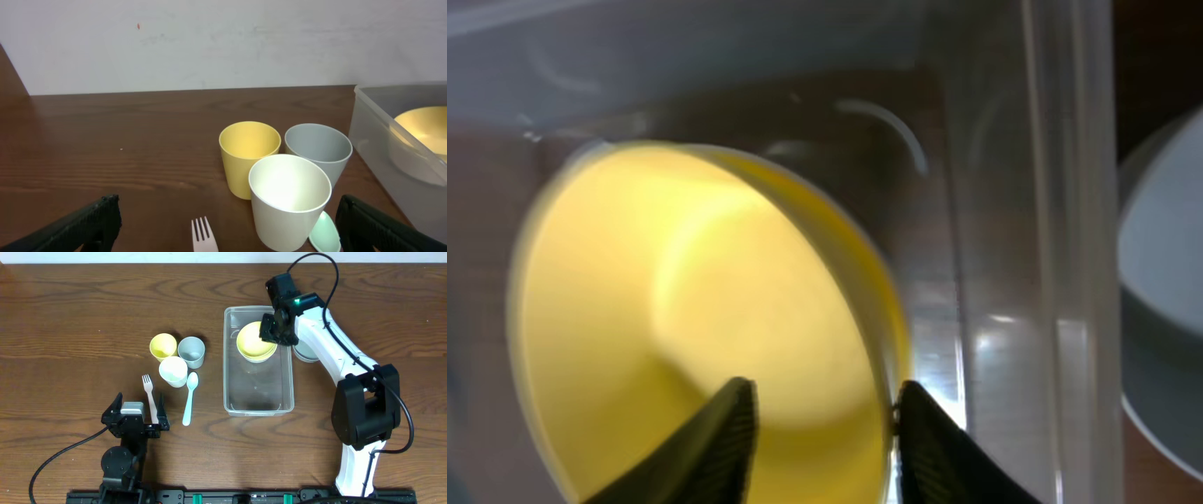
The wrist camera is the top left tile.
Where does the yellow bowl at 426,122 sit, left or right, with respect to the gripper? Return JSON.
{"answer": "right"}

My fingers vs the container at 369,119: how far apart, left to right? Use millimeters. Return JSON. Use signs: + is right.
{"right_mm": 204}

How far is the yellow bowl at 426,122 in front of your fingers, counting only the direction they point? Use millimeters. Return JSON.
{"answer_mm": 242}

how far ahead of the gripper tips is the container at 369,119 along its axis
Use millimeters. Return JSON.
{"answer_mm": 216}

